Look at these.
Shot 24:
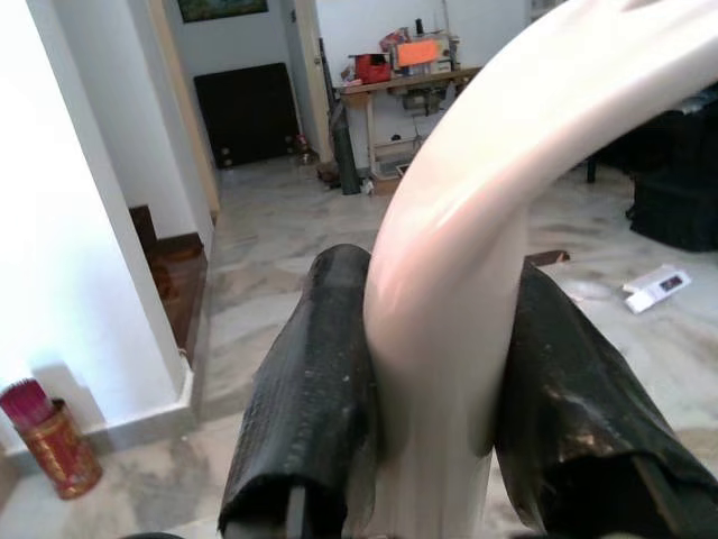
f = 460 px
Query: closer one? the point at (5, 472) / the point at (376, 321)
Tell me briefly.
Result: Closer: the point at (376, 321)
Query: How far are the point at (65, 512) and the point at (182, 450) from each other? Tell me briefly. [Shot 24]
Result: 266 millimetres or so.
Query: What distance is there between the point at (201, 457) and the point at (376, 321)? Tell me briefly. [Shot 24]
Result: It comes to 1239 millimetres.
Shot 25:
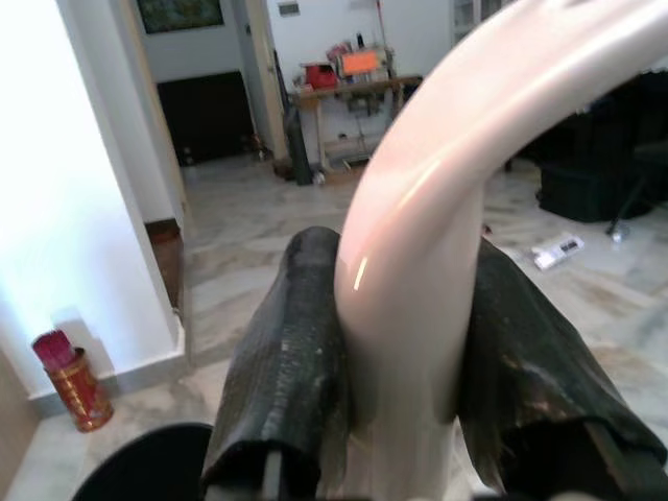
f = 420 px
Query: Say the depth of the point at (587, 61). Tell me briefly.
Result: 61 millimetres.
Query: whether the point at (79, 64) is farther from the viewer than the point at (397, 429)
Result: yes
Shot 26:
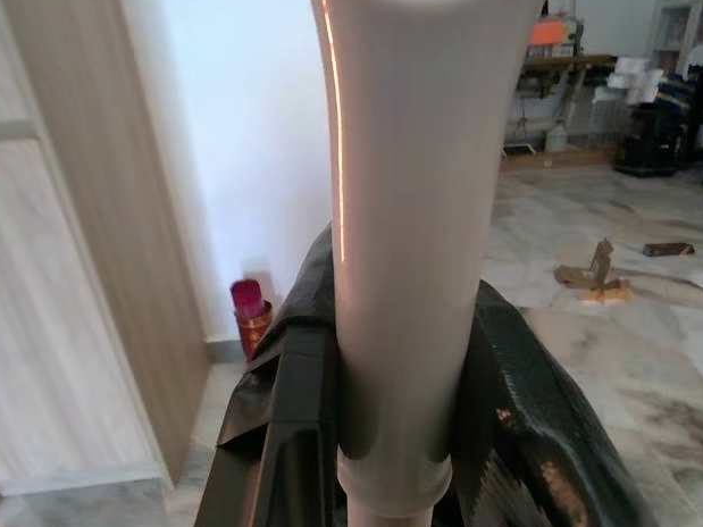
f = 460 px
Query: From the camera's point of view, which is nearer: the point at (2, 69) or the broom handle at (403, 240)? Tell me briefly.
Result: It's the broom handle at (403, 240).
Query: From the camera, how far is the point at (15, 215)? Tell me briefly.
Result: Roughly 727 millimetres.
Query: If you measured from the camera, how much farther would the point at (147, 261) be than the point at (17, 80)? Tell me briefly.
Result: About 361 millimetres.
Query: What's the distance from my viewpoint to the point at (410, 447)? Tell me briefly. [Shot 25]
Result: About 75 millimetres.
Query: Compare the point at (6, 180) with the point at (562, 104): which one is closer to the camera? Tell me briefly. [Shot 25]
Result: The point at (562, 104) is the nearer one.
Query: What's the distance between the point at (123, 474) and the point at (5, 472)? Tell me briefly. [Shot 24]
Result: About 283 millimetres.
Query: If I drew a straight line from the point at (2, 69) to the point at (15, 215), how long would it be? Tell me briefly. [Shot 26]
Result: It's about 219 millimetres.
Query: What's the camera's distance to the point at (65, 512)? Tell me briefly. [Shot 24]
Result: Around 1032 millimetres.
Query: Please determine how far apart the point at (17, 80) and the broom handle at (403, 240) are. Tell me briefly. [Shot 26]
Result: Just about 801 millimetres.
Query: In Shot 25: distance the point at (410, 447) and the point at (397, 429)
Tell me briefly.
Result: ~6 millimetres
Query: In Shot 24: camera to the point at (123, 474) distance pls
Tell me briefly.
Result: The depth is 1114 millimetres.
